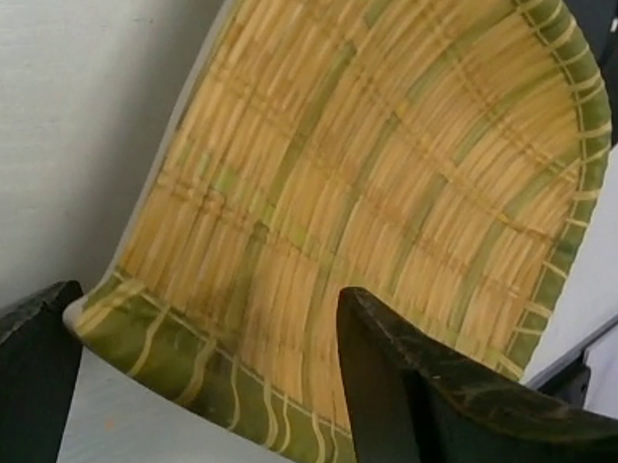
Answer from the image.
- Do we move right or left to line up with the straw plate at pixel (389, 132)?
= right
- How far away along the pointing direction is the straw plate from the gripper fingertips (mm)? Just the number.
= 67
